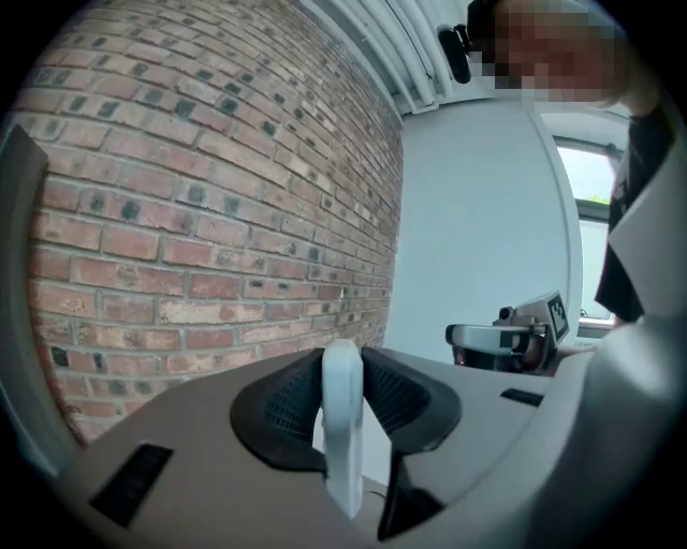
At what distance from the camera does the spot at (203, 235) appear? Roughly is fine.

It's 26cm away.

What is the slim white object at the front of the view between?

It is between the two black gripper fingers.

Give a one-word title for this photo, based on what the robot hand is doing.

Gripping

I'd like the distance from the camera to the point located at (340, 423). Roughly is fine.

Depth: 8cm.

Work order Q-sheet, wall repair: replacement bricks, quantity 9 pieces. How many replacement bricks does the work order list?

The work order lists 9 replacement bricks.

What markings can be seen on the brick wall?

The reddish bricks have scattered dark spots and patches, with pale mortar lines between them.

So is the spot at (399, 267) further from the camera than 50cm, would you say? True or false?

true

